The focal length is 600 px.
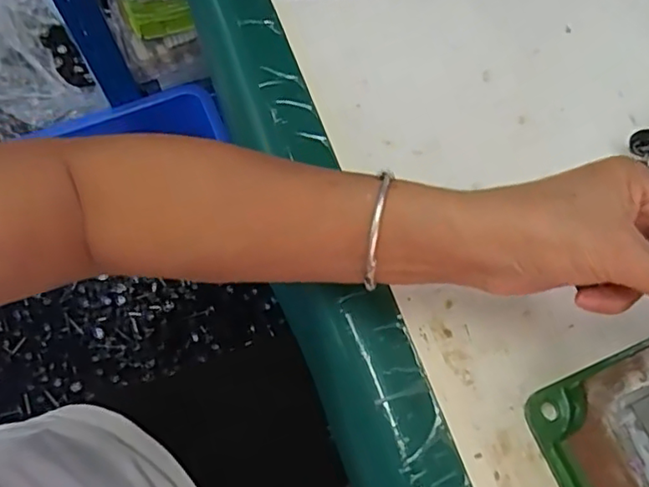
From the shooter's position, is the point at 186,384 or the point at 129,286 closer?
the point at 186,384

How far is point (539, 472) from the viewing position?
0.314 m

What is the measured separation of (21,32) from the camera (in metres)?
1.144

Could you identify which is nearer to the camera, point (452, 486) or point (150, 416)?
point (452, 486)

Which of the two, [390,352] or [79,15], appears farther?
[79,15]

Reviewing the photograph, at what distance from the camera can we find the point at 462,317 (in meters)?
0.346

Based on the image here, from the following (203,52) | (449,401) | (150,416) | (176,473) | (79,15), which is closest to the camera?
(449,401)

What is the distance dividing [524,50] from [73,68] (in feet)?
3.085

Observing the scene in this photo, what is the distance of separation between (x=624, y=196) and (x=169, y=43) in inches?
31.39

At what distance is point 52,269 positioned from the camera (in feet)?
1.010

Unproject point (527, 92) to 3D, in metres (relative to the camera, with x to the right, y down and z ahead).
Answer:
(0.144, -0.108, 0.412)

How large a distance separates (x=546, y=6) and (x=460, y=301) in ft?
0.812

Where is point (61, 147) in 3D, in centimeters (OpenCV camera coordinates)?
(-13.2, -4.9, 30.9)

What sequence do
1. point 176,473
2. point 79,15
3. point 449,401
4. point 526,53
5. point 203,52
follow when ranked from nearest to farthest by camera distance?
point 449,401 < point 526,53 < point 176,473 < point 79,15 < point 203,52

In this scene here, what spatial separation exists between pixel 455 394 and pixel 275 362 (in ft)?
0.826

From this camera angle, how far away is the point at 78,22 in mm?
820

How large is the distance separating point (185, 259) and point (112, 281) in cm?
61.8

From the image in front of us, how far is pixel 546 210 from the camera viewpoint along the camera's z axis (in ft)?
0.863

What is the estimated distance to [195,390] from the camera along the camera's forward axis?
547mm

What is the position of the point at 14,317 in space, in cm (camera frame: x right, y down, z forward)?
(-53.6, 12.7, 108.9)

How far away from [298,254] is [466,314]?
0.364 ft

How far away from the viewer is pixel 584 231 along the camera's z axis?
257 millimetres

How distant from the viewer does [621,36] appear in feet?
1.406
